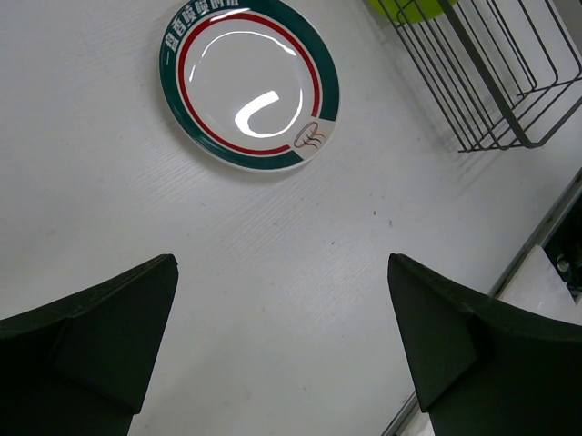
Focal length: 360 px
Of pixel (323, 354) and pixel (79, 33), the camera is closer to pixel (79, 33).
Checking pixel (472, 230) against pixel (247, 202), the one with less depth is pixel (247, 202).
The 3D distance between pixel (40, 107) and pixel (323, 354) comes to 36.7 cm.
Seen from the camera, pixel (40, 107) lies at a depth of 31.0 cm.
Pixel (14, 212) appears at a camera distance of 29.5 cm.
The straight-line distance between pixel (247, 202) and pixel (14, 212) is 20.3 cm.
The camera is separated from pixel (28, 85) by 30.7 cm.
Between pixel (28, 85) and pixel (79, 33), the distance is 6.8 cm.
